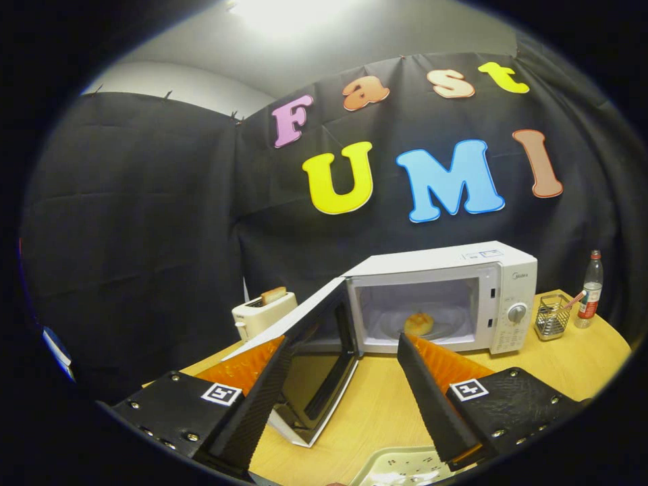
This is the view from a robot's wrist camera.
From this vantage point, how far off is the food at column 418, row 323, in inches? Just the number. 17.8
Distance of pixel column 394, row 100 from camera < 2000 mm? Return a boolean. true
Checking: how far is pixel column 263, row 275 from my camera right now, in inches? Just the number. 41.2
